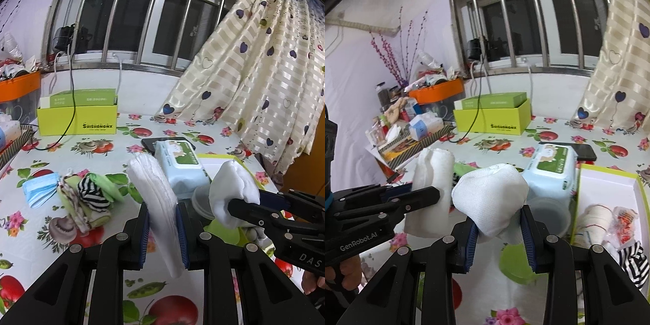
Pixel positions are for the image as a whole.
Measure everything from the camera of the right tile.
<question>which is nearer, the translucent round container at (549, 215) or the lime lid at (518, 262)</question>
<answer>the lime lid</answer>
<question>which is nearer, the point at (615, 86) or the rolled cream cloth at (593, 222)</question>
<answer>the rolled cream cloth at (593, 222)</answer>
<question>which is nearer, the point at (405, 88) or the point at (423, 156)</question>
<answer>the point at (423, 156)</answer>
<question>which is nearer, the point at (469, 299) or the point at (544, 45)</question>
<answer>the point at (469, 299)</answer>
<question>which is nearer, the point at (557, 233) or the point at (469, 50)</question>
<answer>the point at (557, 233)</answer>
